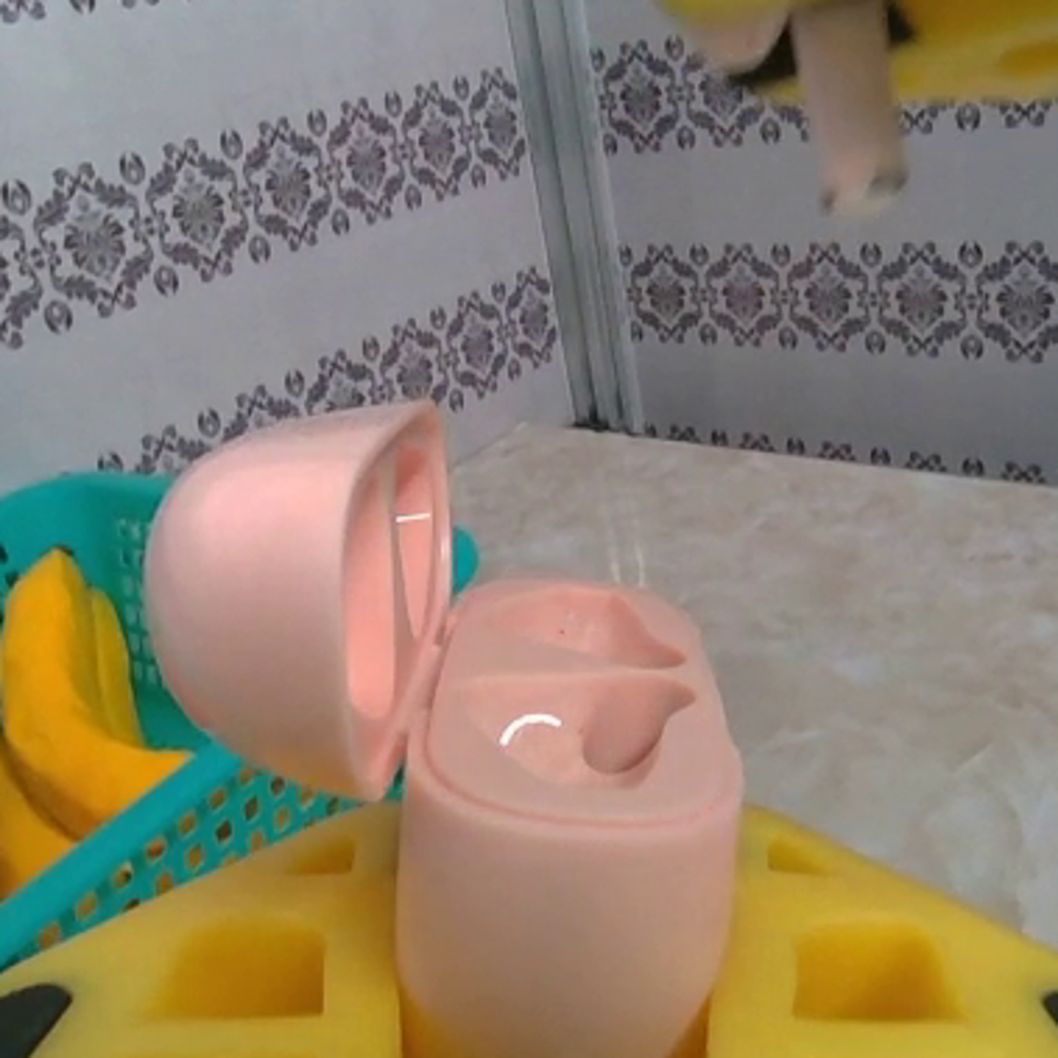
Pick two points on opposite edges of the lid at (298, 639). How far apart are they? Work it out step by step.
Physical span ≈ 2.3 cm
Edges: (298, 422), (298, 780)
Span in the image = 780 - 422 = 358 px
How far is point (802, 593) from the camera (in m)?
0.510
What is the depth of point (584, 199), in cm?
75.4
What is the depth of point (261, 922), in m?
0.069
